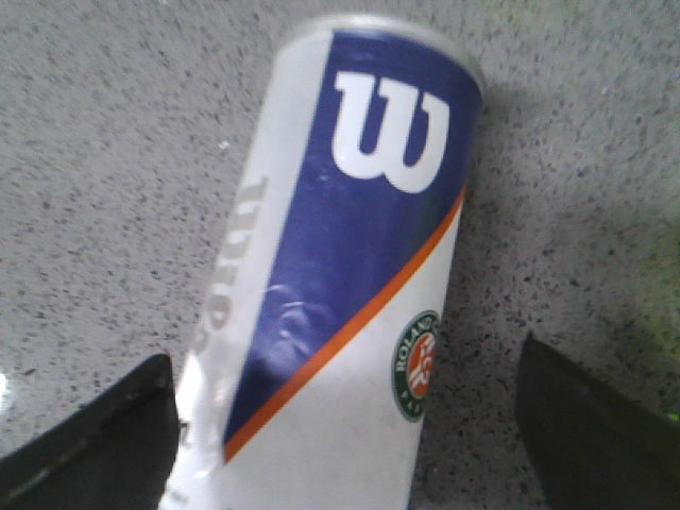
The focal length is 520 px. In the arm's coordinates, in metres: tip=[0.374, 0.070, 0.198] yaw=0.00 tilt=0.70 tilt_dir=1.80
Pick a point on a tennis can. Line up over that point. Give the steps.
Tennis can: at (340, 276)
Spot straight below the gripper: (361, 389)
Gap right in the picture ≈ -0.003 m
Gap up in the picture ≈ 0.028 m
Picture right, in the arm's axes = (cos(yaw), sin(yaw)) = (cos(0.00), sin(0.00)) = (1.000, 0.000)
Picture up, in the arm's axes = (-sin(yaw), cos(yaw)) = (0.000, 1.000)
Move = gap right × picture right + gap up × picture up = -0.003 × (1.000, 0.000) + 0.028 × (0.000, 1.000) = (-0.003, 0.028) m
Goal = tip + move = (0.374, 0.070) + (-0.003, 0.028) = (0.371, 0.098) m
Distance to move = √((-0.003)² + 0.028²) = 0.028 m
Lined up already (within 0.02 m)? 0.028 ≥ 0.02, so no
